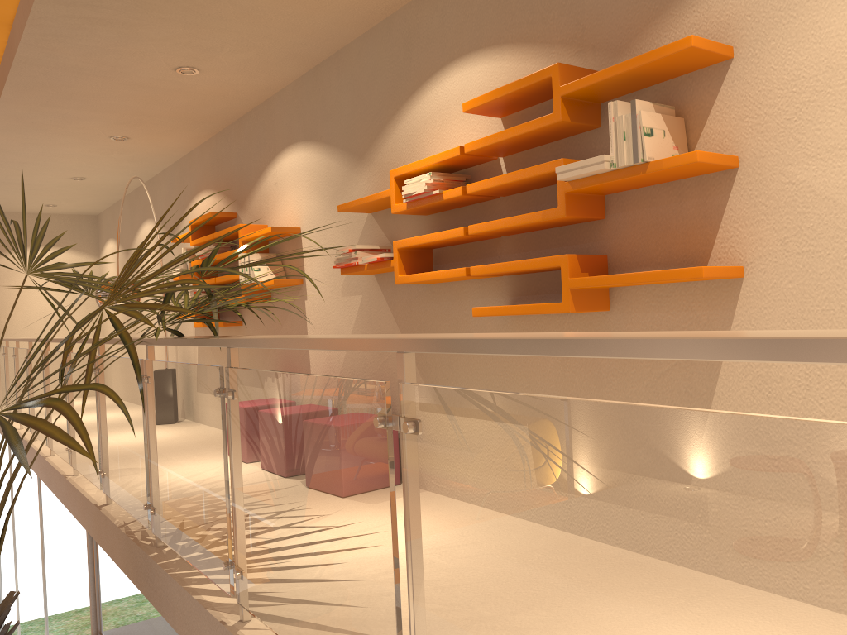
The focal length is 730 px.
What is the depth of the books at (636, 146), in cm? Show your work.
Edges: (640, 99), (640, 161)
True size ≈ 20.9 cm
Size in pixels = 161 − 99 = 62 px
Depth = focal length × true size ÷ size in pixels = 730 × 20.9 ÷ 62 = 246.1 cm
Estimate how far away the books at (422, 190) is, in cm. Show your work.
Edges: (401, 193), (455, 182)
True size ≈ 26.2 cm
Size in pixels = √((455 − 401)² + (193 − 182)²) = 55 px
Depth = focal length × true size ÷ size in pixels = 730 × 26.2 ÷ 55 = 347.7 cm
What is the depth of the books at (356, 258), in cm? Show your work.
Edges: (334, 261), (374, 254)
True size ≈ 22.6 cm
Size in pixels = √((374 − 334)² + (261 − 254)²) = 41 px
Depth = focal length × true size ÷ size in pixels = 730 × 22.6 ÷ 41 = 402.4 cm
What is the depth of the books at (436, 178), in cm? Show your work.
Edges: (405, 179), (469, 175)
True size ≈ 30.9 cm
Size in pixels = √((469 − 405)² + (179 − 175)²) = 64 px
Depth = focal length × true size ÷ size in pixels = 730 × 30.9 ÷ 64 = 352.5 cm
